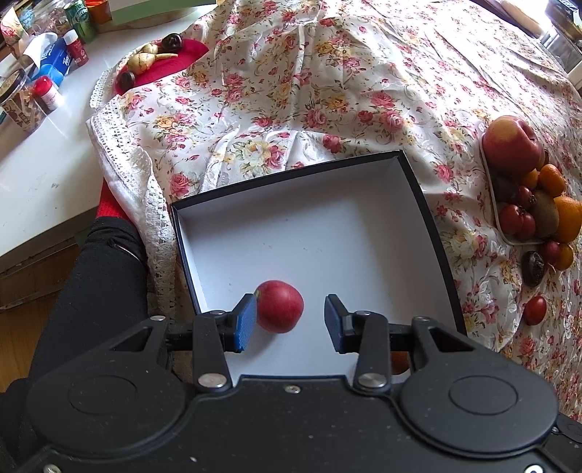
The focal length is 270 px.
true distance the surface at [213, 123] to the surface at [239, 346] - 30 cm
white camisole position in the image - white camisole not found
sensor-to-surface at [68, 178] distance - 31 cm
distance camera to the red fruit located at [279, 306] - 18 cm
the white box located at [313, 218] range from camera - 25 cm
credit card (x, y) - no credit card in view
